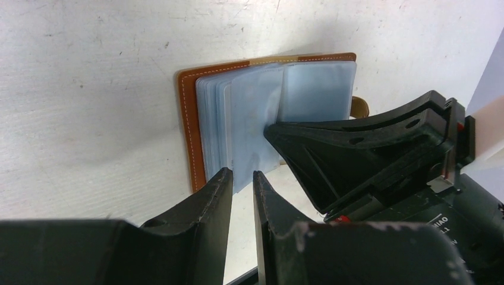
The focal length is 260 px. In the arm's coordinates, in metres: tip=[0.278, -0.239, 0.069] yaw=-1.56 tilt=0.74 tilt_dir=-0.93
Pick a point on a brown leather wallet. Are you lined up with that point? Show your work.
Brown leather wallet: pixel (188, 75)
Going straight down, the gripper lands at: (198, 139)
Offset right in the image ~ -0.002 m
Offset up in the image ~ 0.047 m
Image right, in the arm's axes = (cos(yaw), sin(yaw)) = (cos(-1.56), sin(-1.56)) = (0.011, -1.000)
Image up, in the arm's axes = (-sin(yaw), cos(yaw)) = (1.000, 0.011)
Move = offset right * image right + offset up * image up = -0.002 * (0.011, -1.000) + 0.047 * (1.000, 0.011) = (0.047, 0.003) m
Goal = tip + move = (0.278, -0.239) + (0.047, 0.003) = (0.325, -0.236) m
Distance to move = sqrt(0.047**2 + 0.003**2) = 0.047 m
Lined up (within 0.02 m)? 0.047 >= 0.02, so no
